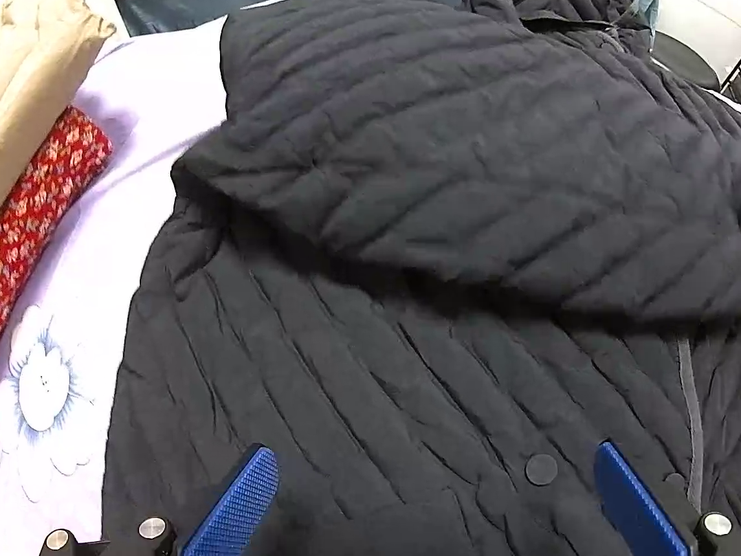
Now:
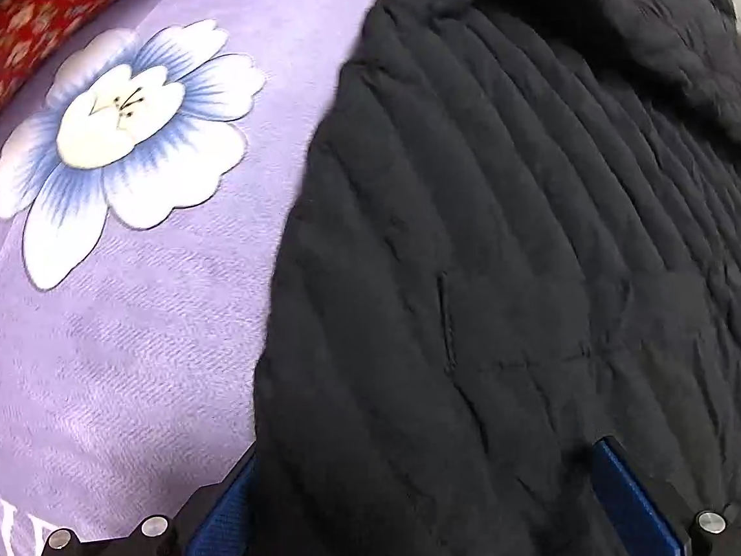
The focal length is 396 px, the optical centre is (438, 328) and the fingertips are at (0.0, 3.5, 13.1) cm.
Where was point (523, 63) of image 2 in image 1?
[249, 296]
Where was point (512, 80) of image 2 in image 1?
[230, 326]
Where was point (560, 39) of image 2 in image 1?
[292, 248]
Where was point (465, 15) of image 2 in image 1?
[210, 257]
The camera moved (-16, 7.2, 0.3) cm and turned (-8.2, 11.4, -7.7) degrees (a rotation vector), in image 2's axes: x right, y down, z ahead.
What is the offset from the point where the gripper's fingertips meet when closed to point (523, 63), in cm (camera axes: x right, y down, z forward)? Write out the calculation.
In image 1: (249, 296)
Lens distortion: too large to triangulate
Estimated depth ≈ 15.6 cm
Right of the camera ≈ 4.1 cm
Down from the camera ≈ -12.8 cm
Offset = (right, down, depth) - fingertips = (4.1, -12.8, 15.6) - (0.0, 3.5, 13.1) = (4.1, -16.3, 2.5) cm
Would the fingertips close on that exact spot? no
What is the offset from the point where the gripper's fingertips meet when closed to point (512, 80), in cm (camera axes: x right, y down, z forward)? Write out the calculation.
In image 1: (230, 326)
Lens distortion: too large to triangulate
Estimated depth ≈ 15.1 cm
Right of the camera ≈ 3.3 cm
Down from the camera ≈ -11.2 cm
Offset = (right, down, depth) - fingertips = (3.3, -11.2, 15.1) - (0.0, 3.5, 13.1) = (3.3, -14.7, 2.0) cm
Would the fingertips close on that exact spot? no
